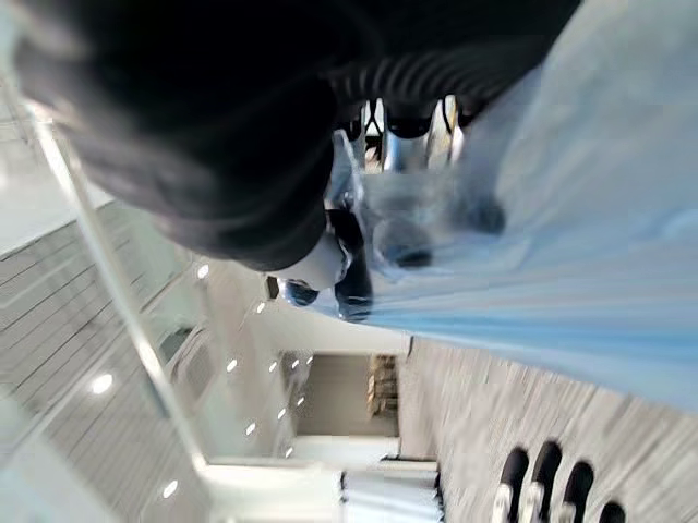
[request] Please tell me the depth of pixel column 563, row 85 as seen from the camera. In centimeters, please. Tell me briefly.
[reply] Somewhere near 12.1 centimeters.
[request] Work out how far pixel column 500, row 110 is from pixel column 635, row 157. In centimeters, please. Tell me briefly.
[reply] roughly 3.6 centimeters
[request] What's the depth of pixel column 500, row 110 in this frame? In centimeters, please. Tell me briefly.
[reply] Estimated at 9.9 centimeters.
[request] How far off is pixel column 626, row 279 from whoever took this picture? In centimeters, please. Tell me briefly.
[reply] The camera is 8.7 centimeters from pixel column 626, row 279.
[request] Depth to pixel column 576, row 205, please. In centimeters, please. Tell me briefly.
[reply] About 9.0 centimeters from the camera.
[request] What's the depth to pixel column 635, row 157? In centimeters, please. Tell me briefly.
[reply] About 8.4 centimeters.
